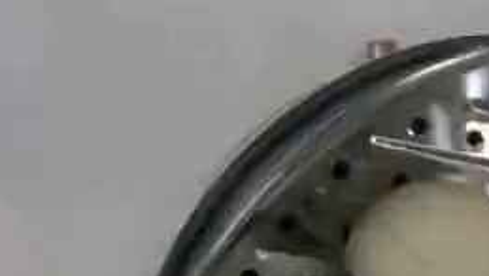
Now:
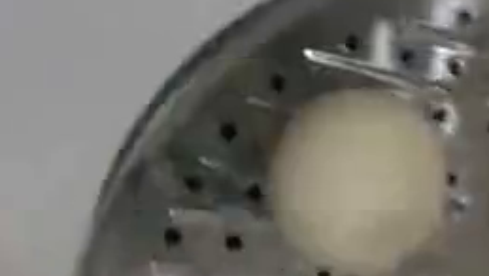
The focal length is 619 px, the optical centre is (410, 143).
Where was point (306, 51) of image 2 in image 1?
[371, 138]
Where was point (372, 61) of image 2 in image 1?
[439, 145]
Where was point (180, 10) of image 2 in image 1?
[233, 81]
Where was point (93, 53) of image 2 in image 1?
[145, 127]
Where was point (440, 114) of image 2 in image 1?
out of view
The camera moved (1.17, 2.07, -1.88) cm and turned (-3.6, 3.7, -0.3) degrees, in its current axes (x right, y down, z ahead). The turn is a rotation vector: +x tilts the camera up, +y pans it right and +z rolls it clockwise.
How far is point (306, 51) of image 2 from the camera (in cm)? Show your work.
Same point in image 1: (371, 138)
Lens distortion: small
Without the rotation = (371, 138) rotated by (3.6, -3.7, 0.3) degrees = (331, 99)
Shift in y = 99 - 51 = 48 px
Pixels from centre = 99 - 143 = -44 px
Depth = (focal length × move down - pixels from centre × move ahead) / shift = (619 × 2.07 - (-44) × (-1.88)) / 48 = (1281.33 - 82.72) / 48 = 1198.61 / 48 = 25.0 cm
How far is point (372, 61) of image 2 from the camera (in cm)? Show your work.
Same point in image 1: (439, 145)
Lens distortion: small
Without the rotation = (439, 145) rotated by (3.6, -3.7, 0.3) degrees = (399, 106)
Shift in y = 106 - 61 = 45 px
Pixels from centre = 106 - 143 = -37 px
Depth = (focal length × move down - pixels from centre × move ahead) / shift = (619 × 2.07 - (-37) × (-1.88)) / 45 = (1281.33 - 69.56) / 45 = 1211.77 / 45 = 26.9 cm
